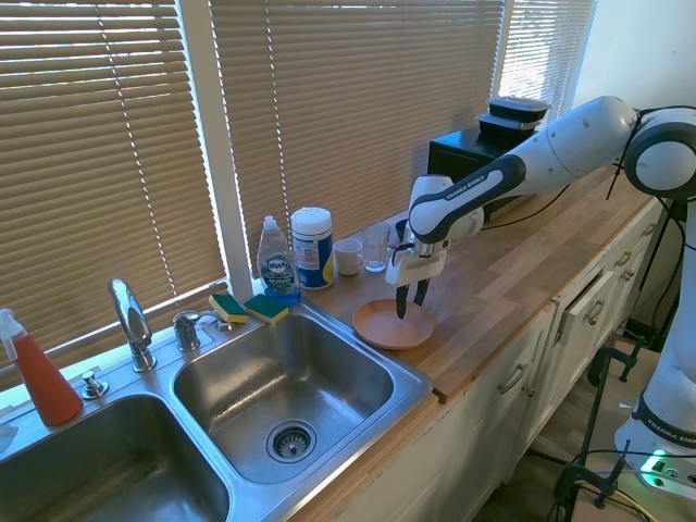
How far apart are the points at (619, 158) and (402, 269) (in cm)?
46.2
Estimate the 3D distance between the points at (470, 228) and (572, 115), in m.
0.288
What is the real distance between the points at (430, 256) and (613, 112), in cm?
47.3
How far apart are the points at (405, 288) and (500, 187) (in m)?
0.355
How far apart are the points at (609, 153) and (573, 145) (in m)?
0.057
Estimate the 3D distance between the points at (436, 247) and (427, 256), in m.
0.029
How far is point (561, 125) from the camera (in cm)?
72.5
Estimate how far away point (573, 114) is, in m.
0.715
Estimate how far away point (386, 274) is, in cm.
100.3
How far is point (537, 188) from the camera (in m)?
0.775
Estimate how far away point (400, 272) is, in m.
0.988
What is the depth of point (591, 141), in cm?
69.3
